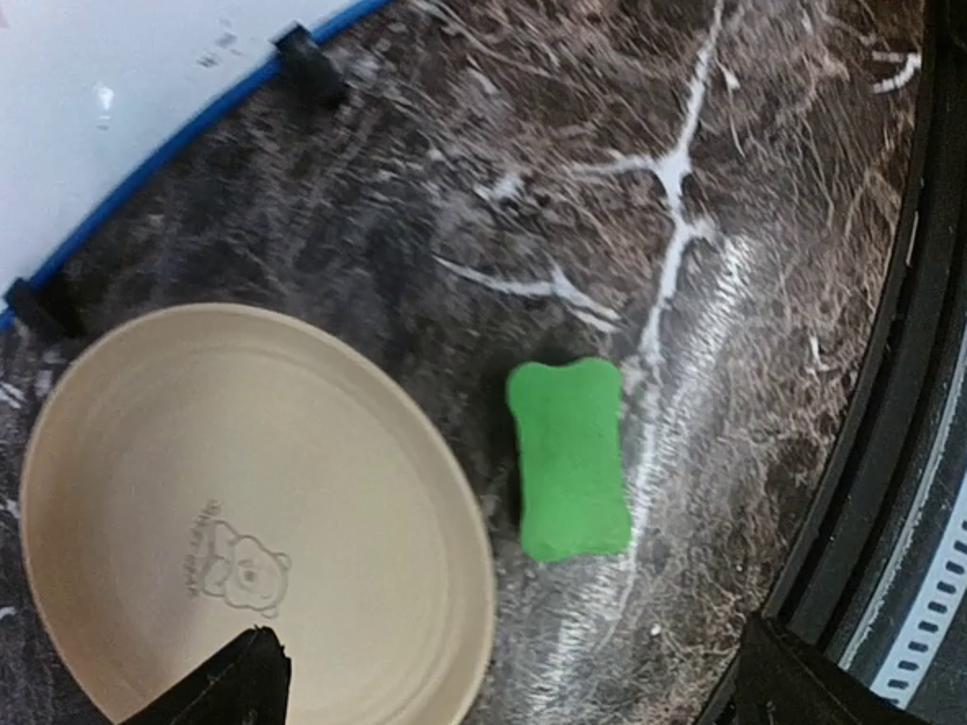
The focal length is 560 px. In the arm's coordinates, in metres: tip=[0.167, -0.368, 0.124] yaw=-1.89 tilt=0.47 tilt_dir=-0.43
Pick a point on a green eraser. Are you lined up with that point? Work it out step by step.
Green eraser: at (566, 405)
Going straight down, the gripper lands at: (493, 525)
Offset right in the picture ≈ 0.024 m
Offset up in the picture ≈ 0.045 m
Picture right, in the arm's axes = (cos(yaw), sin(yaw)) = (cos(-1.89), sin(-1.89)) = (-0.314, -0.949)
Picture up, in the arm's axes = (-sin(yaw), cos(yaw)) = (0.949, -0.314)
Move = offset right × picture right + offset up × picture up = 0.024 × (-0.314, -0.949) + 0.045 × (0.949, -0.314) = (0.035, -0.037) m
Target = tip + move = (0.167, -0.368) + (0.035, -0.037) = (0.202, -0.405) m
Distance to move = √(0.035² + (-0.037)²) = 0.051 m
Lined up (within 0.02 m)? 0.051 ≥ 0.02, so no
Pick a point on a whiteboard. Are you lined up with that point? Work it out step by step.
Whiteboard: at (113, 64)
Going straight down, the gripper lands at: (493, 525)
Offset right in the picture ≈ -0.139 m
Offset up in the picture ≈ 0.169 m
Picture right, in the arm's axes = (cos(yaw), sin(yaw)) = (cos(-1.89), sin(-1.89)) = (-0.314, -0.949)
Picture up, in the arm's axes = (-sin(yaw), cos(yaw)) = (0.949, -0.314)
Move = offset right × picture right + offset up × picture up = -0.139 × (-0.314, -0.949) + 0.169 × (0.949, -0.314) = (0.204, 0.079) m
Target = tip + move = (0.167, -0.368) + (0.204, 0.079) = (0.371, -0.289) m
Distance to move = √(0.204² + 0.079²) = 0.219 m
Lined up (within 0.02 m)? 0.219 ≥ 0.02, so no
